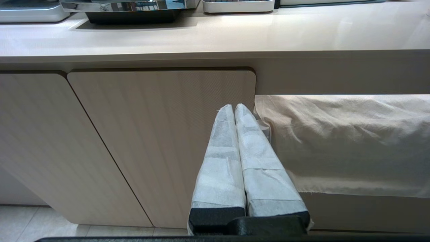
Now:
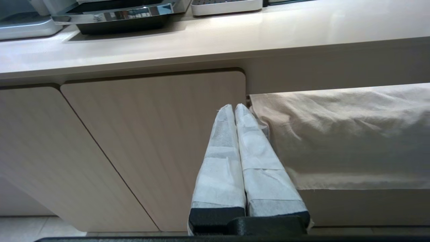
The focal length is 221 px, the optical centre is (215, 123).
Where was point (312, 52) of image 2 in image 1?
[323, 57]
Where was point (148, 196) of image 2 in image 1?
[145, 191]
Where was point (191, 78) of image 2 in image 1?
[201, 74]
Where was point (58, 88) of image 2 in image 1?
[65, 75]
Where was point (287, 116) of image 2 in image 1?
[289, 119]
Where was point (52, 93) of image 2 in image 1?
[57, 80]
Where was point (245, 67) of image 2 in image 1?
[256, 67]
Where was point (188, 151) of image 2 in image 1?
[190, 147]
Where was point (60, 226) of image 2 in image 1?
[51, 216]
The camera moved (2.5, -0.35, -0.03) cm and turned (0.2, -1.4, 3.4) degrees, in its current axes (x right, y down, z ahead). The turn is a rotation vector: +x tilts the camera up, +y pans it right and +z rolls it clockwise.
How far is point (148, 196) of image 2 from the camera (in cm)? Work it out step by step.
Same point in image 1: (145, 191)
Lens distortion: small
Corrected for the turn = (145, 191) rotated by (-0.2, 1.4, -3.4) degrees = (155, 195)
Disparity in x = 155 − 148 = 7 px, too small to triangulate
Estimated depth ≈ 81.5 cm
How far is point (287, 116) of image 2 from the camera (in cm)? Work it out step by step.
Same point in image 1: (289, 119)
Lens distortion: small
Corrected for the turn = (289, 119) rotated by (-0.2, 1.4, -3.4) degrees = (295, 115)
Disparity in x = 295 − 287 = 8 px, too small to triangulate
Estimated depth ≈ 73.5 cm
